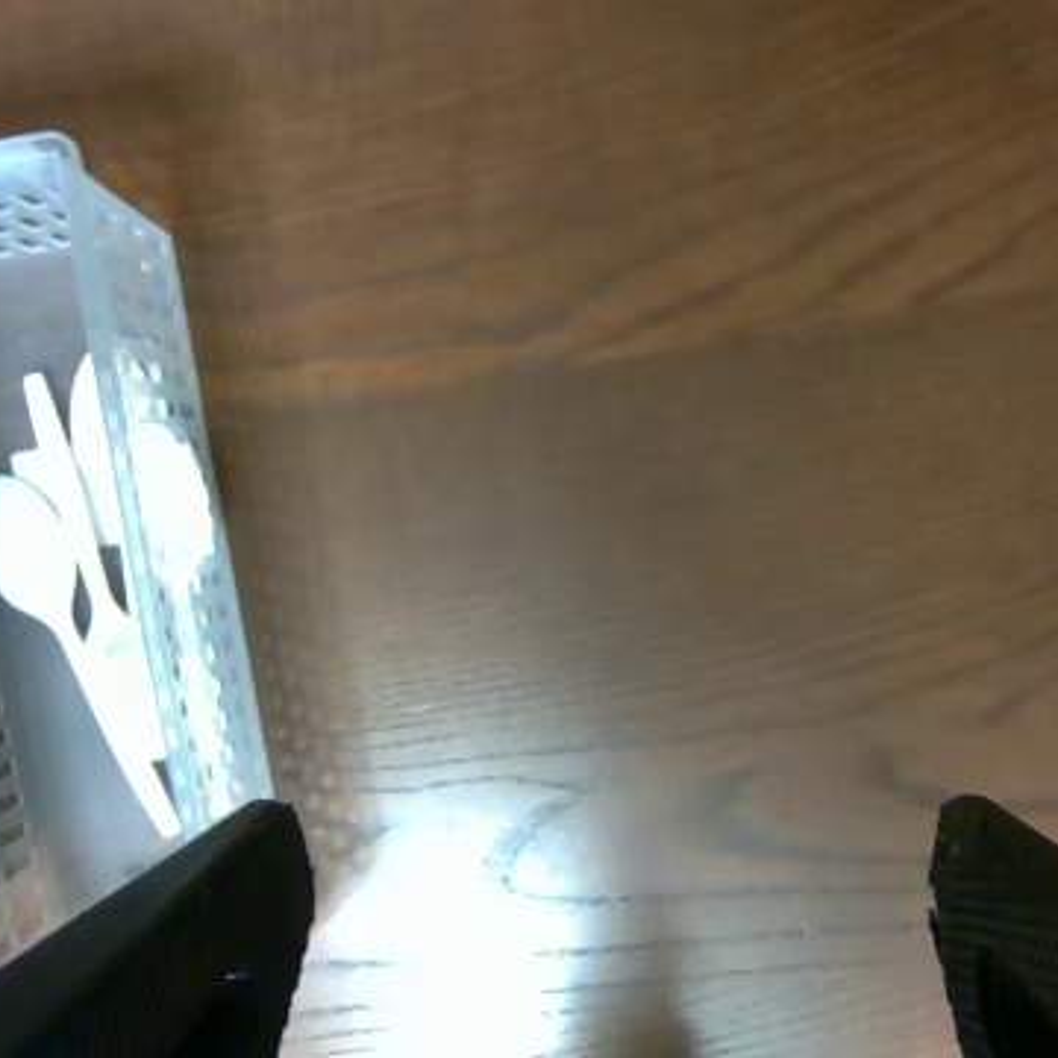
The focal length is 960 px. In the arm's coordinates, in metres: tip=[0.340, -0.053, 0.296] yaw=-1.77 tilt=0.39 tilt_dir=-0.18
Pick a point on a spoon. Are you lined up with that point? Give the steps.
Spoon: pixel (19, 527)
Going straight down, the gripper lands at: (610, 581)
Gap right in the picture ≈ -0.246 m
Gap up in the picture ≈ 0.021 m
Picture right, in the arm's axes = (cos(yaw), sin(yaw)) = (cos(-1.77), sin(-1.77)) = (-0.198, -0.980)
Picture up, in the arm's axes = (-sin(yaw), cos(yaw)) = (0.980, -0.198)
Move = gap right · picture right + gap up · picture up = -0.246 · (-0.198, -0.980) + 0.021 · (0.980, -0.198) = (0.069, 0.237) m
Goal = tip + move = (0.340, -0.053) + (0.069, 0.237) = (0.409, 0.184) m
Distance to move = √(0.069² + 0.237²) = 0.247 m
Lined up (within 0.02 m)? 0.247 ≥ 0.02, so no
